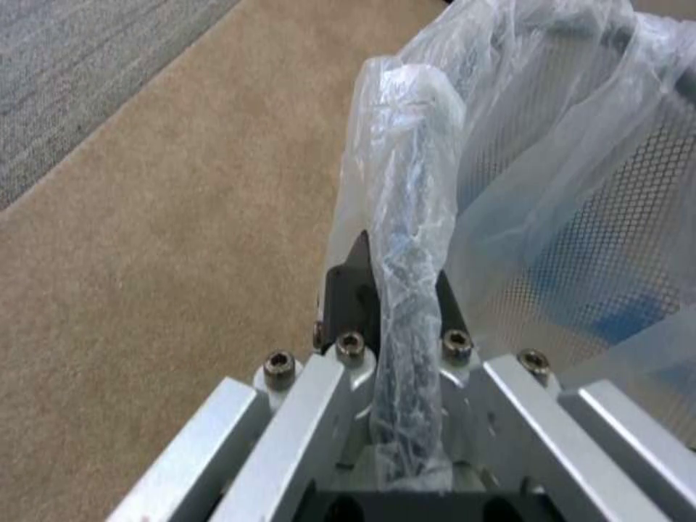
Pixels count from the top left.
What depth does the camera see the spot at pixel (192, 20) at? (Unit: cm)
70.2cm.
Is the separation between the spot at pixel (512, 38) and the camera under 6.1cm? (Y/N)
N.
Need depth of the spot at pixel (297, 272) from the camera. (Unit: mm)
505mm.
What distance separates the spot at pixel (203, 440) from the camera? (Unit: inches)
2.7in.
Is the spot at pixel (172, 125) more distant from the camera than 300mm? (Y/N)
Y.
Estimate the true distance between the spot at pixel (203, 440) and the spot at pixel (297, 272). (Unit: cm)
43.7cm.
